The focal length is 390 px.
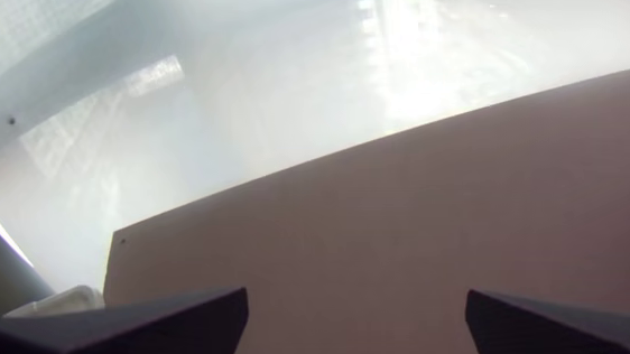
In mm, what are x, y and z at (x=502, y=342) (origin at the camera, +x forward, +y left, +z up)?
(79, -45, -40)

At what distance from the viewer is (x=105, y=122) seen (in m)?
0.551

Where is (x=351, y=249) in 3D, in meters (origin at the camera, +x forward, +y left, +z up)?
(0.372, -0.035, -0.071)

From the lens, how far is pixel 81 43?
472 millimetres

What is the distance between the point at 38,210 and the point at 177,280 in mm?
442

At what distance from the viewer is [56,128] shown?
534 mm

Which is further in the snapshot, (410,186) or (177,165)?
(177,165)

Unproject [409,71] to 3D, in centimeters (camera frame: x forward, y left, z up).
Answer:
(57.4, -14.4, 16.7)

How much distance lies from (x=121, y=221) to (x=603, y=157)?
2.511 feet

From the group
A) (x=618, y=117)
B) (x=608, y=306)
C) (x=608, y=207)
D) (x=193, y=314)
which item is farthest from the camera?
(x=618, y=117)

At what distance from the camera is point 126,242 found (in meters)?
0.474

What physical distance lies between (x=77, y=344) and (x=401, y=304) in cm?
30.2

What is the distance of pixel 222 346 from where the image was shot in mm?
90

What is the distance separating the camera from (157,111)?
1.831 feet

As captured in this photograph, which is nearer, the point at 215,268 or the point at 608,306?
the point at 608,306

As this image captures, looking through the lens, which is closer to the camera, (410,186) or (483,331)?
(483,331)

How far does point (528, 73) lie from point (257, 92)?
463 mm

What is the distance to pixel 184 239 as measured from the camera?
1.466 ft

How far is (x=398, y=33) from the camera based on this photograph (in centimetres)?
53.9

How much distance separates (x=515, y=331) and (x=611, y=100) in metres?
0.541

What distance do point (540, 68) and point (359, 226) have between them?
477 mm

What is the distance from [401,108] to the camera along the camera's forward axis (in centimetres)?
60.9

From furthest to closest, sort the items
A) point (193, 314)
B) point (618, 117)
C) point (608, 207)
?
1. point (618, 117)
2. point (608, 207)
3. point (193, 314)
